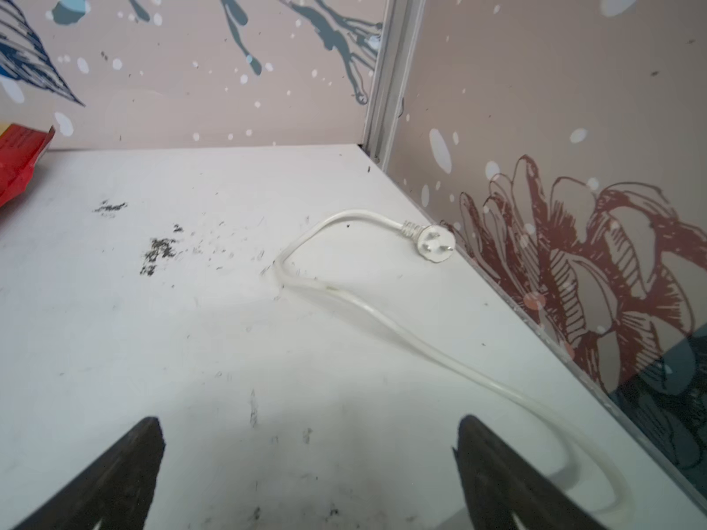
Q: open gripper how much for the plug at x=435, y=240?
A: 33 millimeters
